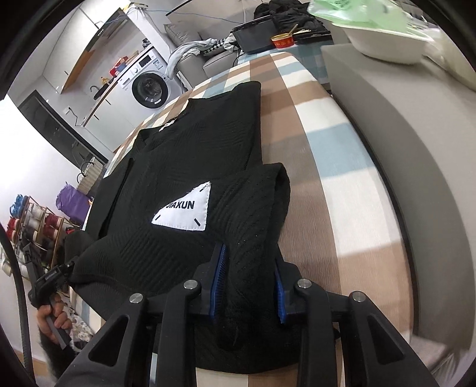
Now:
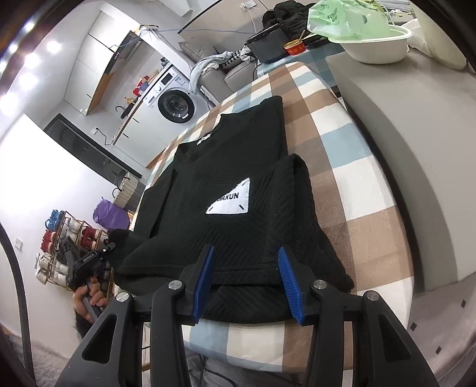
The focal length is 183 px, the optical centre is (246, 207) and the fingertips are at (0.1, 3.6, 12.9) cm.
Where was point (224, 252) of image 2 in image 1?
[171, 280]
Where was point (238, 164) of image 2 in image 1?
[199, 158]
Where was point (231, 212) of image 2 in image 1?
[183, 227]
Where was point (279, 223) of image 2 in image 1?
[244, 256]
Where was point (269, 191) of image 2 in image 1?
[235, 206]
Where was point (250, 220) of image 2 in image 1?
[207, 242]
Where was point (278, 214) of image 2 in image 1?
[244, 242]
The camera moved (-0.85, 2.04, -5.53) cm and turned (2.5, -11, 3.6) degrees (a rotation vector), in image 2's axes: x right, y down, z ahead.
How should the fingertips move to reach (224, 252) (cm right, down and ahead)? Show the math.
Match in image 1: (171, 280)
Lens distortion: too large to triangulate
Depth by eye ~ 19.3 cm
Right of the camera ~ -2.4 cm
Down from the camera ~ 4.9 cm
From the fingertips = (right, down, depth) - fingertips = (-2.4, 4.9, 19.3) - (0.1, 3.6, 12.9) = (-2.5, 1.3, 6.4) cm
Would the fingertips close on that exact spot? no
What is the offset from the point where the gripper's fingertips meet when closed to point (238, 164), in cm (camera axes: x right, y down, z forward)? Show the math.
Match in image 1: (199, 158)
Lens distortion: small
Corrected for the turn = (199, 158) rotated by (-2.5, 11, -3.6) degrees = (233, 170)
Parallax in y = 170 - 164 = 6 px, too small to triangulate
Depth by eye ~ 29.9 cm
Right of the camera = (x - centre x) * depth / focal length = (238 - 246) * 29.9 / 183 = -1.3 cm
Down from the camera = (y - centre y) * depth / focal length = (164 - 207) * 29.9 / 183 = -7.0 cm
From the fingertips = (right, down, depth) - fingertips = (-1.3, -7.0, 29.9) - (0.1, 3.6, 12.9) = (-1.4, -10.6, 17.0) cm
Would the fingertips close on that exact spot? no
